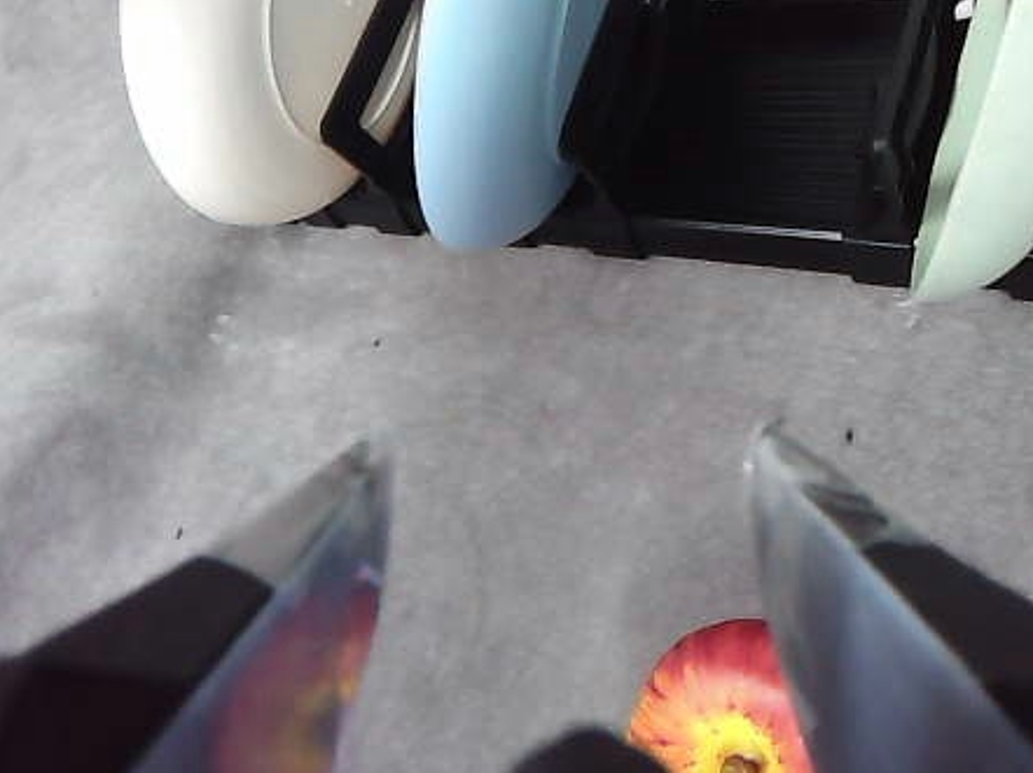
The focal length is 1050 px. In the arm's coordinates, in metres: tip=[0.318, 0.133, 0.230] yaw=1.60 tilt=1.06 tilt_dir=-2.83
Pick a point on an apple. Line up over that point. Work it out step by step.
Apple: pixel (732, 753)
Where the gripper would land: (917, 766)
Gap right in the image ~ -0.034 m
Gap up in the image ~ -0.003 m
Image right, in the arm's axes = (cos(yaw), sin(yaw)) = (cos(1.60), sin(1.60)) = (-0.029, 1.000)
Image up, in the arm's axes = (-sin(yaw), cos(yaw)) = (-1.000, -0.029)
Move = gap right * image right + gap up * image up = -0.034 * (-0.029, 1.000) + (-0.003) * (-1.000, -0.029) = (0.004, -0.034) m
New position = tip + move = (0.318, 0.133) + (0.004, -0.034) = (0.322, 0.099) m
Distance to move = sqrt(0.004**2 + (-0.034)**2) = 0.034 m
Lined up to begin with (within 0.02 m)? 0.034 >= 0.02, so no
